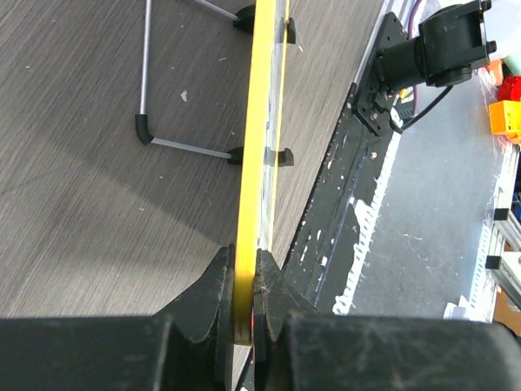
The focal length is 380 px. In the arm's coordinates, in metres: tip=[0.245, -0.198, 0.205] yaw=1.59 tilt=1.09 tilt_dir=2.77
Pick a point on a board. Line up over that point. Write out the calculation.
Board: pixel (258, 186)
Where the gripper would land: (102, 251)
Offset right in the image: about -0.017 m, ignoring height (the point only appears right of the landing spot because of the viewpoint)
Offset up in the image: about 0.021 m
Image right, in the arm's axes = (cos(yaw), sin(yaw)) = (cos(1.59), sin(1.59)) = (-0.019, 1.000)
Image up, in the arm's axes = (-sin(yaw), cos(yaw)) = (-1.000, -0.019)
Move = offset right * image right + offset up * image up = -0.017 * (-0.019, 1.000) + 0.021 * (-1.000, -0.019) = (-0.021, -0.017) m
New position = tip + move = (0.245, -0.198) + (-0.021, -0.017) = (0.224, -0.215) m
Length of the move = sqrt((-0.021)^2 + (-0.017)^2) = 0.027 m
Lined up before the move (within 0.02 m)? 0.027 >= 0.02, so no
